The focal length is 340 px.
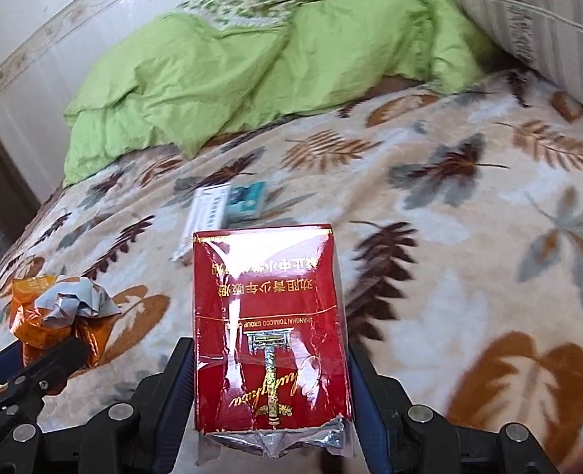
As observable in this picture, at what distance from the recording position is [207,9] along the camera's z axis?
0.686 metres

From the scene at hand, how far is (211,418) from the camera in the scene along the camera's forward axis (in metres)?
0.093

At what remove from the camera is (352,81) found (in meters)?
0.628

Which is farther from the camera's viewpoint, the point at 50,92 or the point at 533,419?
the point at 50,92

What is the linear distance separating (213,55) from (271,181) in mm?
385

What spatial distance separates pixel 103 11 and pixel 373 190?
1.050 m

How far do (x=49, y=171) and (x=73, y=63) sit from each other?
0.478 m

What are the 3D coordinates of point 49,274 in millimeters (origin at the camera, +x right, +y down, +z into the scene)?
(-396, 57, 457)

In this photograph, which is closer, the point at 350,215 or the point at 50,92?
the point at 350,215

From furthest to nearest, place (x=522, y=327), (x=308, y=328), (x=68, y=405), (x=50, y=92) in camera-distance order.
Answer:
(x=50, y=92)
(x=68, y=405)
(x=522, y=327)
(x=308, y=328)

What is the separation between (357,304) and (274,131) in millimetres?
463

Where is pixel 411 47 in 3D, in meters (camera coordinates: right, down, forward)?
(0.264, -0.410, 0.624)

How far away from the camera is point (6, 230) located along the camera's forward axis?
0.926 metres

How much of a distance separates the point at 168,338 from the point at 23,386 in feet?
0.565

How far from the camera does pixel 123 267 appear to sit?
40.8 cm

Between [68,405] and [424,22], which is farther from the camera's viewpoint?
[424,22]

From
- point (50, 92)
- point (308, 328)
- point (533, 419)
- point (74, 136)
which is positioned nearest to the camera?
point (308, 328)

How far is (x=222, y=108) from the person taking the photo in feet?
2.155

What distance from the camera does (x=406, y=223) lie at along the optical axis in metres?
0.316

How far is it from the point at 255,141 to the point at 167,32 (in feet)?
1.259

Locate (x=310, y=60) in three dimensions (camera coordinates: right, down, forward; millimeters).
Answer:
(45, -368, 649)

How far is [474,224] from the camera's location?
0.284 meters

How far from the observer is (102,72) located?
717 mm
